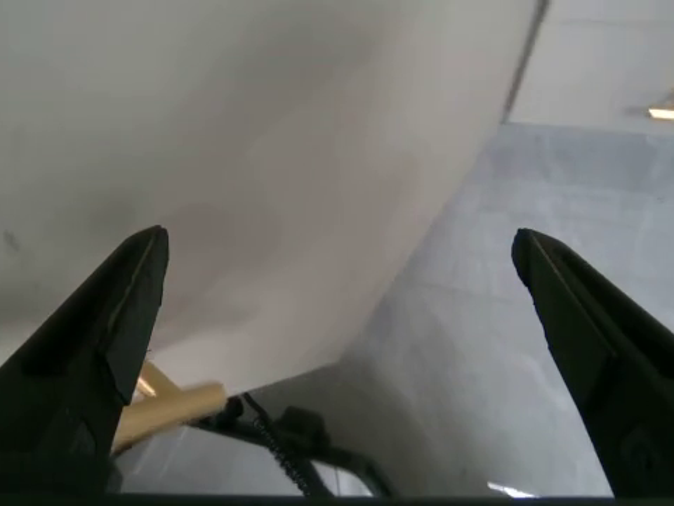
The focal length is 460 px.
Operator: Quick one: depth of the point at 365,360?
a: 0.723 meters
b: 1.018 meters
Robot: a
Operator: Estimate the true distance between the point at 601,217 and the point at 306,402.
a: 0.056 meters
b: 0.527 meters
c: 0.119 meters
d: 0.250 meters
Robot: b
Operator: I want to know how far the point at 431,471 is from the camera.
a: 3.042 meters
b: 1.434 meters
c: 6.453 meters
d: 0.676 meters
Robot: d
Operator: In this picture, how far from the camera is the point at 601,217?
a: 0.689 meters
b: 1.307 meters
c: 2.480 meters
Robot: a
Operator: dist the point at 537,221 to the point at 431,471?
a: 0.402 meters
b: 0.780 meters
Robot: a
